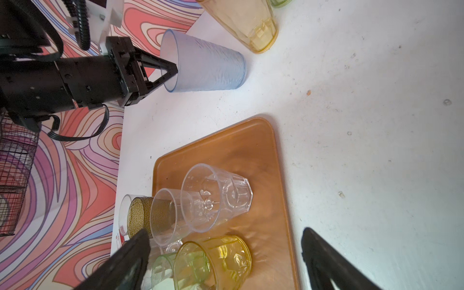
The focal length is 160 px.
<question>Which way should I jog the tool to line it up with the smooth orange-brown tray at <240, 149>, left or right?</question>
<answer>right</answer>
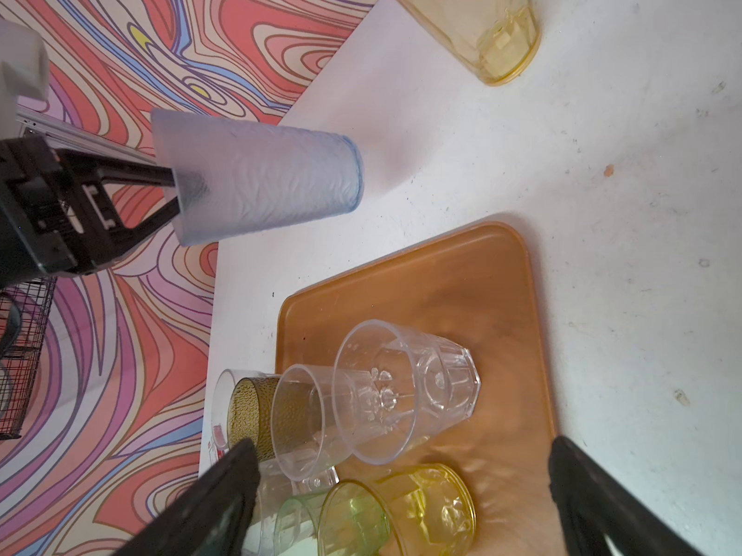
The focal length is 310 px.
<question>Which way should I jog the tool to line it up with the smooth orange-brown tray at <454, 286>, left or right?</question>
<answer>right</answer>
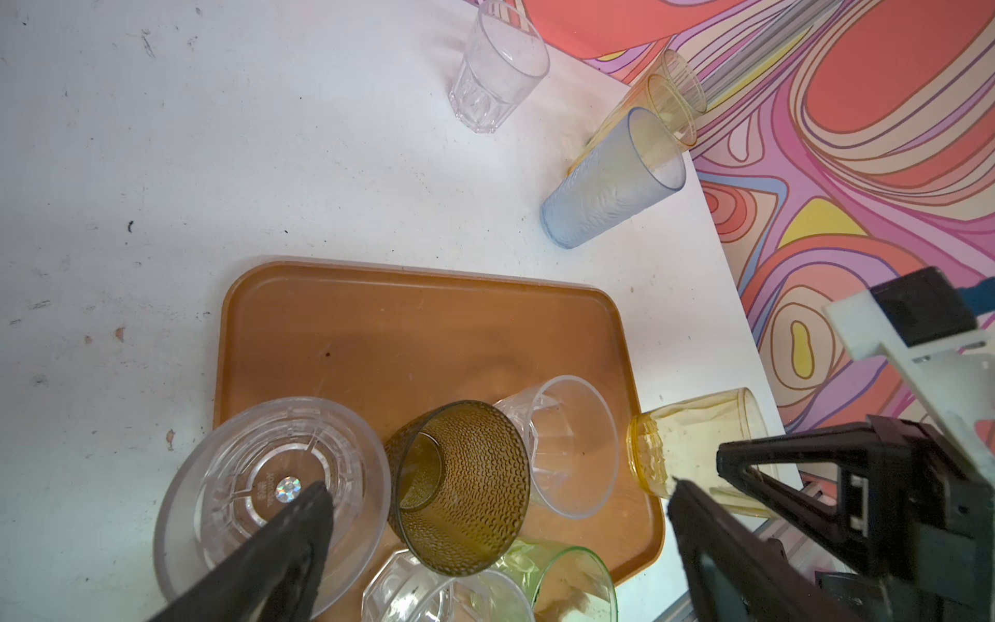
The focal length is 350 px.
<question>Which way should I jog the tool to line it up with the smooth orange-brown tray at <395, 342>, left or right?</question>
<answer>left</answer>
